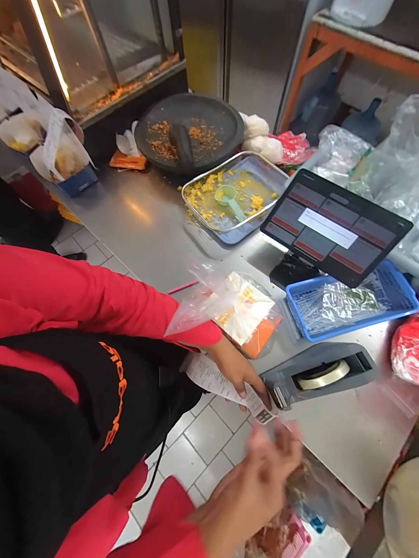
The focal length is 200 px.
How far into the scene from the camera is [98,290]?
28.2cm

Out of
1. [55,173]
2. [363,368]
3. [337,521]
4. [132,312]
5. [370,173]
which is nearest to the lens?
[132,312]

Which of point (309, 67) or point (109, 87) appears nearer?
point (109, 87)

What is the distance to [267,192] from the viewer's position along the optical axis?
62.7cm

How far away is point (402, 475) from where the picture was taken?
1.189 ft

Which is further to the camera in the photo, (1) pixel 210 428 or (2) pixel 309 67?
(2) pixel 309 67

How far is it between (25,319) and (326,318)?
0.537 m

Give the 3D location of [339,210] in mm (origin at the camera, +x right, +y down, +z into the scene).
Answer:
(282, -148, 427)

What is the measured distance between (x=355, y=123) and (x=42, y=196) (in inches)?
81.90

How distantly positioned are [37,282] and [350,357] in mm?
495

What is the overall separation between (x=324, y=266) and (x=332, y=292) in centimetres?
8.1

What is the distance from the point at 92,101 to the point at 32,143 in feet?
0.866

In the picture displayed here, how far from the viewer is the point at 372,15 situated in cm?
99.4

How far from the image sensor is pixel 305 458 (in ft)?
2.622

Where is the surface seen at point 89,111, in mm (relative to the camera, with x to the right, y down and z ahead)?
(-350, -490, 574)

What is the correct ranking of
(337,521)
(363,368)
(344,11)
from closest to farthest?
(363,368)
(337,521)
(344,11)

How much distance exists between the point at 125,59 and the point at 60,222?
1221mm

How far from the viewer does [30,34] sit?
44.3 centimetres

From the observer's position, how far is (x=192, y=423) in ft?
3.487

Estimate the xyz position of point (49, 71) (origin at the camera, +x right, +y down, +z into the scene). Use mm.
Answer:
(-391, -507, 481)

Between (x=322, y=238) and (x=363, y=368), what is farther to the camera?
(x=322, y=238)

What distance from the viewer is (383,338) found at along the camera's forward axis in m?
0.454

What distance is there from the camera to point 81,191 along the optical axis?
0.636 metres
